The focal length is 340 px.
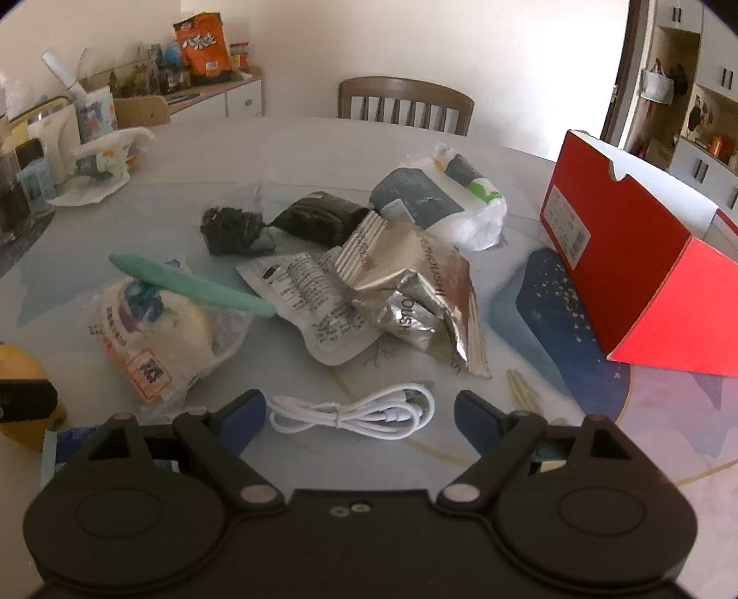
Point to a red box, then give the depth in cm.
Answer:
[637,258], 16.9 cm

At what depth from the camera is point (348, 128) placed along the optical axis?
0.504 m

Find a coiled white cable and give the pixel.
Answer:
[355, 412]

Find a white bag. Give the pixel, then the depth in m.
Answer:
(448, 198), 0.220 m

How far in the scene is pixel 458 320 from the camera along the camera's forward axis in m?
0.171

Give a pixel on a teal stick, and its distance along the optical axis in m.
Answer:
[194, 285], 0.153 m

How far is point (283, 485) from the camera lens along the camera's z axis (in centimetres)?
13.2

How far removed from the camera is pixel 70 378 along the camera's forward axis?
15.1 centimetres

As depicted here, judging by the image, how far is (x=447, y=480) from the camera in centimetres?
13.9

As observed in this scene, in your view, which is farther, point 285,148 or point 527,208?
point 285,148

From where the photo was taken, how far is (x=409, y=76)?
95.9cm

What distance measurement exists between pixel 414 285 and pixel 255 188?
0.239 m

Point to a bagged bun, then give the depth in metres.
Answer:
(152,331), 0.131 metres

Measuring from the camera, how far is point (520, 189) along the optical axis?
39.0cm

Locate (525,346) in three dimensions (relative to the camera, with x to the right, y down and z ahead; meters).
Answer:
(0.104, 0.020, 0.200)

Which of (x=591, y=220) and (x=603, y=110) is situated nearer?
(x=591, y=220)

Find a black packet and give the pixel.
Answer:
[318, 219]

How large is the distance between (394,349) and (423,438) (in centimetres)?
5.6

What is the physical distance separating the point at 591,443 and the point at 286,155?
1.433ft

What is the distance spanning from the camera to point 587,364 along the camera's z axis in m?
0.192

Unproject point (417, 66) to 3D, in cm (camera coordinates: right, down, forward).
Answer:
(19.0, -84.0, 92.7)

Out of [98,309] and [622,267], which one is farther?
[622,267]

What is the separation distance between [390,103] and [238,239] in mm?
1063
